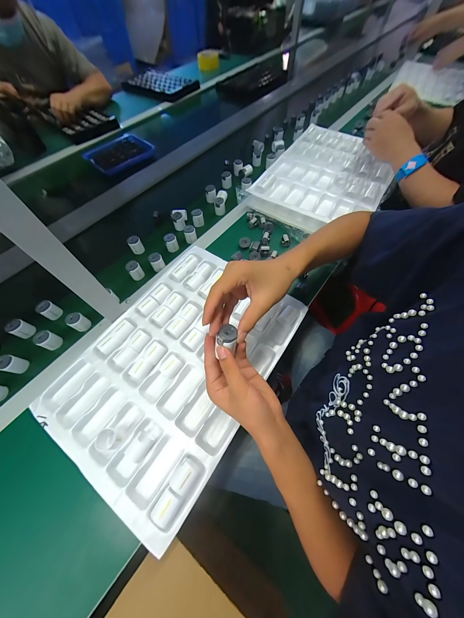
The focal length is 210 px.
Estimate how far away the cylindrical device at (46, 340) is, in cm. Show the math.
Opposite edges: (34, 334), (61, 346)
Actual span ≈ 5.9 cm
Apparent span = √((61 - 34)² + (346 - 334)²) = 30 px
Distance = focal length × actual span / apparent span = 210 × 5.9 / 30 = 41.3 cm
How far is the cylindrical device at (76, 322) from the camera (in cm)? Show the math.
Opposite edges: (67, 315), (90, 328)
Actual span ≈ 5.7 cm
Apparent span = √((90 - 67)² + (328 - 315)²) = 26 px
Distance = focal length × actual span / apparent span = 210 × 5.7 / 26 = 46.0 cm
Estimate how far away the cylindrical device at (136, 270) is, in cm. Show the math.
Opposite edges: (129, 261), (141, 279)
Actual span ≈ 5.3 cm
Apparent span = √((141 - 129)² + (279 - 261)²) = 22 px
Distance = focal length × actual span / apparent span = 210 × 5.3 / 22 = 50.6 cm
